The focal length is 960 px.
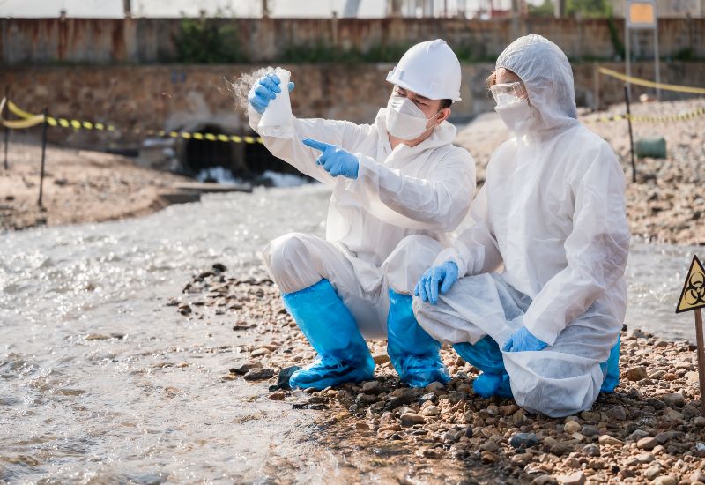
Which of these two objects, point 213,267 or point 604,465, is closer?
point 604,465

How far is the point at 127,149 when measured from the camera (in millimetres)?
22641

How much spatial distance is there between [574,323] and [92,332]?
3291 mm

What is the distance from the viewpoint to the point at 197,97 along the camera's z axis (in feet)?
78.4

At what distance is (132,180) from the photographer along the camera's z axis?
1709 centimetres

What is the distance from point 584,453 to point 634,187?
9216 millimetres

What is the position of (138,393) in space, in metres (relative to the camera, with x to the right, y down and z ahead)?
(-0.99, 0.70, 4.47)

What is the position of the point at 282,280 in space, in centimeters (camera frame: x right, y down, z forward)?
(-31, 17, 428)

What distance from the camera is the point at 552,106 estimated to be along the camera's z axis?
3887mm

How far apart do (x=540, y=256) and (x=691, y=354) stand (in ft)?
4.90

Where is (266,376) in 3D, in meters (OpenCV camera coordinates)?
(-0.42, 0.66, 4.72)

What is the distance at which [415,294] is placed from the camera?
158 inches

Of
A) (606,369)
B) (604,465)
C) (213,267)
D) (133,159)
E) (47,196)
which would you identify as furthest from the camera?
(133,159)

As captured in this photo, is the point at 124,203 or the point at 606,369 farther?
the point at 124,203

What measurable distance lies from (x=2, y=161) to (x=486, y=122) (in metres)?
10.2

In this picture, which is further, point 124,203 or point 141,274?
point 124,203

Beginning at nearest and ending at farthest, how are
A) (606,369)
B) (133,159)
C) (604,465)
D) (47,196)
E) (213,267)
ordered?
(604,465), (606,369), (213,267), (47,196), (133,159)

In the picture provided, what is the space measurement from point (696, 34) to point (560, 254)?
85.2 feet

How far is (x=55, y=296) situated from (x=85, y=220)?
5004 millimetres

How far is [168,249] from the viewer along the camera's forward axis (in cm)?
996

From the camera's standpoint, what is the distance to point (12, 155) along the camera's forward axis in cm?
1747

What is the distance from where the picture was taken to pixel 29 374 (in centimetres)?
486

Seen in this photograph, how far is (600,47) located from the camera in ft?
88.8
